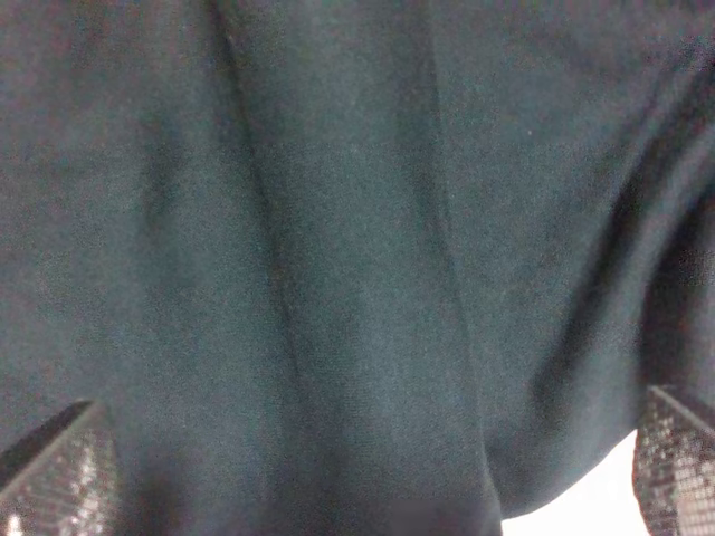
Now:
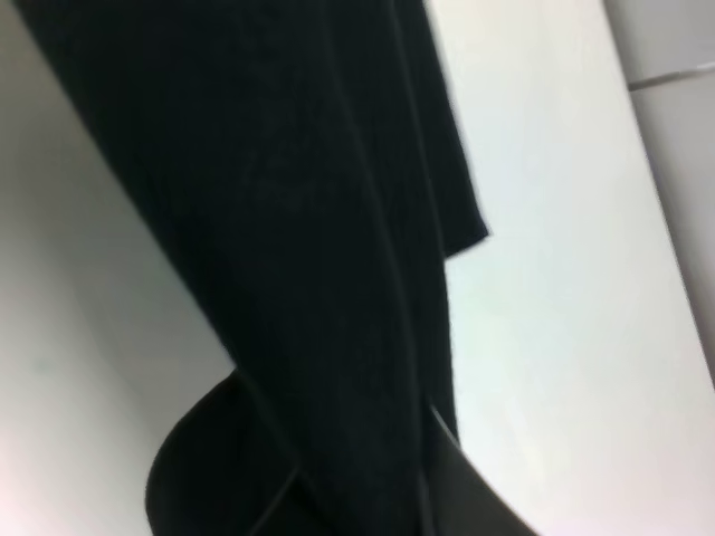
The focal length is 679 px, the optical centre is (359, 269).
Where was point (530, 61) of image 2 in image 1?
out of view
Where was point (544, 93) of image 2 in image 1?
out of view
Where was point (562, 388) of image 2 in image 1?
out of view
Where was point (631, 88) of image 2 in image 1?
out of view
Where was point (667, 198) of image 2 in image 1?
out of view
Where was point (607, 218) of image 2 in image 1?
out of view
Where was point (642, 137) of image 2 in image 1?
out of view
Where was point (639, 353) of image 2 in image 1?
out of view
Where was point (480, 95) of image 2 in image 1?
out of view
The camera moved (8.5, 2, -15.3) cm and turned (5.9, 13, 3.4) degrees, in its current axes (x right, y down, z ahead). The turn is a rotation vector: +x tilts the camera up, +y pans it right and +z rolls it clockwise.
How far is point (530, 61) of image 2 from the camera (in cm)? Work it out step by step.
Match in image 1: out of view, so can't triangulate
Depth: about 43.7 cm
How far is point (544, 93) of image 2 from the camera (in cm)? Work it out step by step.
Match in image 1: out of view, so can't triangulate
Depth: about 44.5 cm
